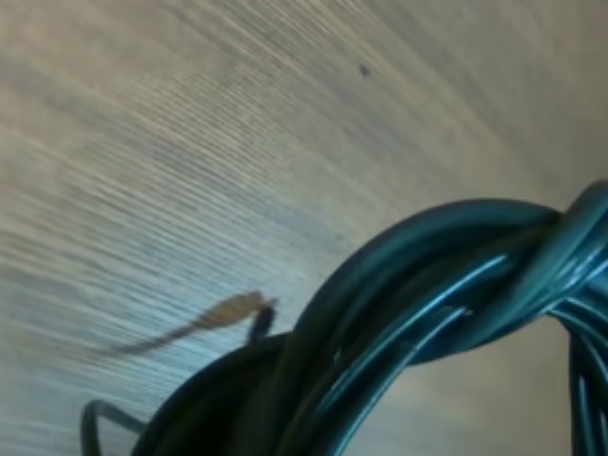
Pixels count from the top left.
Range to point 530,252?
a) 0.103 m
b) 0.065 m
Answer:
a
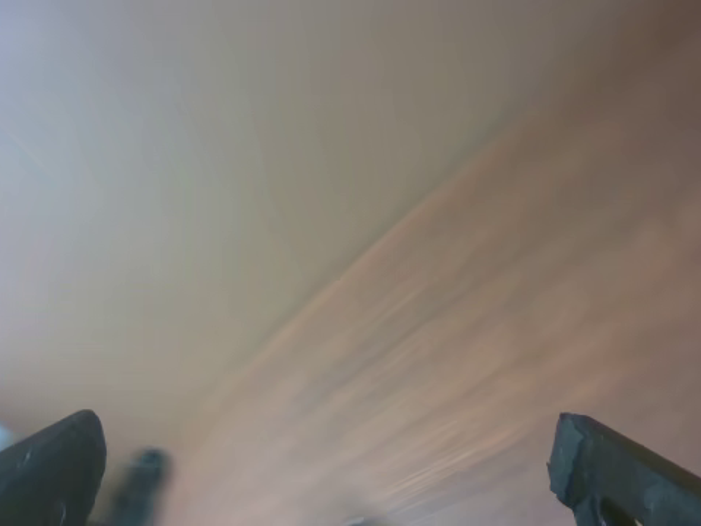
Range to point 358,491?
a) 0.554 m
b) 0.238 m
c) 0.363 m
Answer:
c
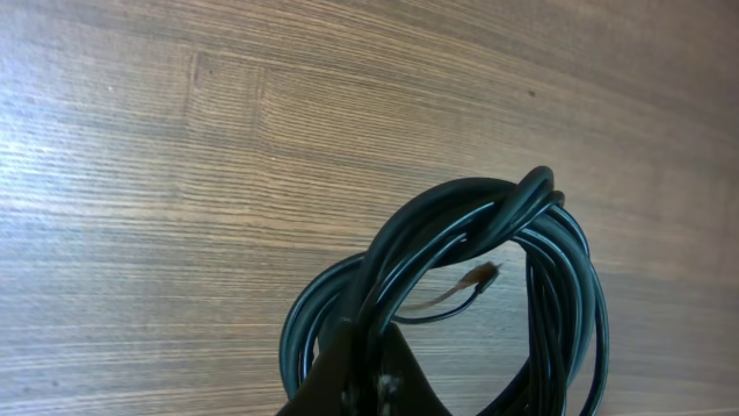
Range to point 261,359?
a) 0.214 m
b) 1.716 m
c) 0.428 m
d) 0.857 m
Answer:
a
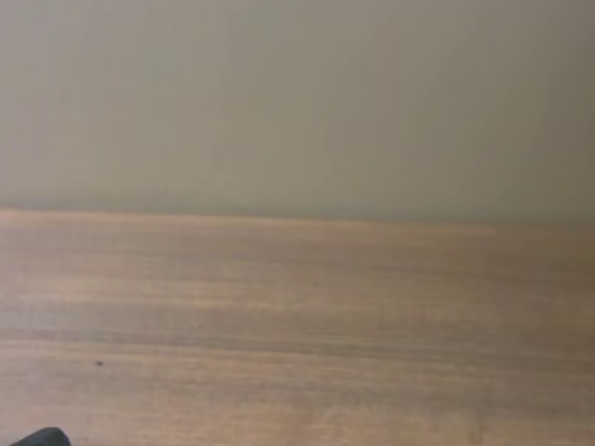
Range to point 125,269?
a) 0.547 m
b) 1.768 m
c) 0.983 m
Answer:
a
